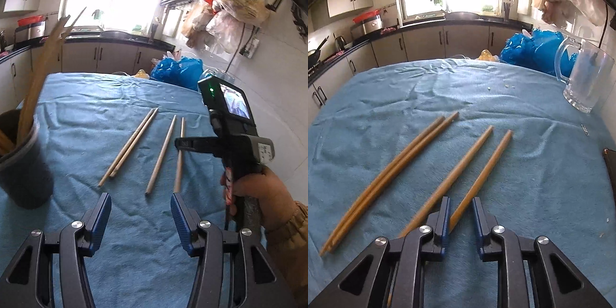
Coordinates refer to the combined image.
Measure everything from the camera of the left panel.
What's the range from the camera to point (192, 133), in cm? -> 33.9 centimetres
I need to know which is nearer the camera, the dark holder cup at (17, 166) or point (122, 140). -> The dark holder cup at (17, 166)
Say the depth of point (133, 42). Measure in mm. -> 1035 millimetres
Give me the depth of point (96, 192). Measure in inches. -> 6.9 inches
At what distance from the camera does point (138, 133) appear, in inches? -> 10.9 inches
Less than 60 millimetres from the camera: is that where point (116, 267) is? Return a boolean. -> False
